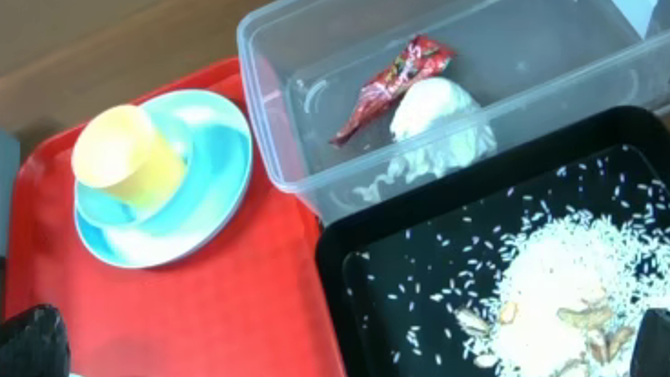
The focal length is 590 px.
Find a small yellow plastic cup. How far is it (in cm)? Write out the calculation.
Pixel: (126, 163)
Edge pixels: (82, 131), (181, 181)
Size in pixels = √((181 − 82)² + (181 − 131)²) = 111 px
Actual size ≈ 9.2 cm
Depth = focal length × actual size ÷ size in pixels = 590 × 9.2 ÷ 111 = 48.9 cm
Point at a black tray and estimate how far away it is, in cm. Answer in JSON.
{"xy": [381, 244], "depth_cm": 46.6}
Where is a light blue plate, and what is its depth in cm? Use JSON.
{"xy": [146, 244], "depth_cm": 52.0}
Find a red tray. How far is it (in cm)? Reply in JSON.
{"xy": [199, 332], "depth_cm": 47.2}
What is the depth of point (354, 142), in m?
0.52
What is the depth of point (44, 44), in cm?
72.5
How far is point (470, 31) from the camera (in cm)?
54.8
